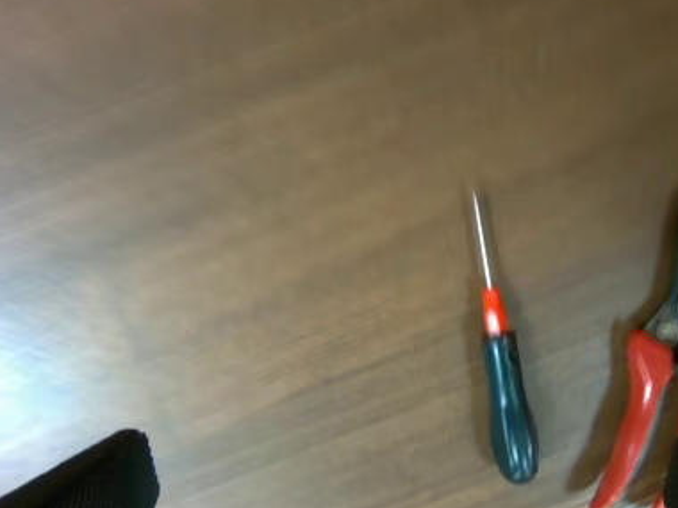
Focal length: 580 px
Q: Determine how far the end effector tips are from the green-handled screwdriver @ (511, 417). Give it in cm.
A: About 20.8 centimetres.
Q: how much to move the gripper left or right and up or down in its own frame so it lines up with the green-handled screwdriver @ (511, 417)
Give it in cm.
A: 5.0 centimetres to the right, then 12.6 centimetres down.
